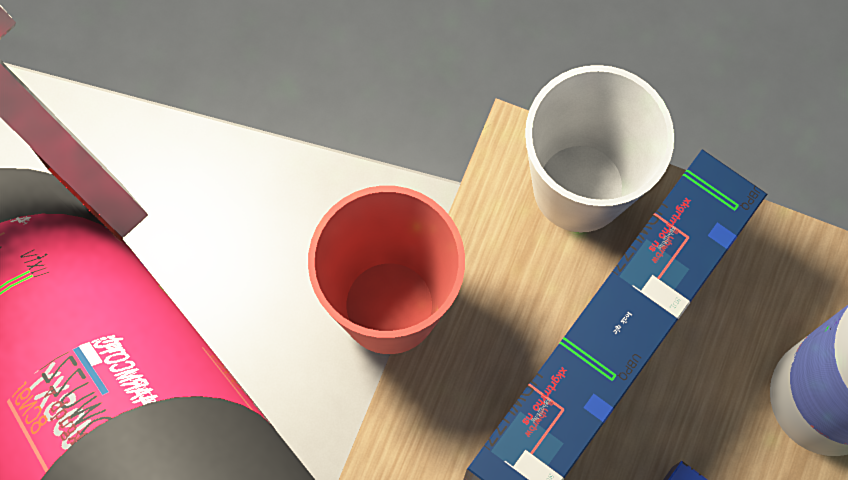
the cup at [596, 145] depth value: 75.4 centimetres
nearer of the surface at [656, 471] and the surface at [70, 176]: the surface at [70, 176]
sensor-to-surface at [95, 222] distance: 45.4 centimetres
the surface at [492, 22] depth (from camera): 149.6 centimetres
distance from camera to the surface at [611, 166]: 75.5 centimetres
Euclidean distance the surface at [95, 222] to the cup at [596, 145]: 35.8 centimetres
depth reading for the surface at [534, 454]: 63.9 centimetres
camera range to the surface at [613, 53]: 148.8 centimetres
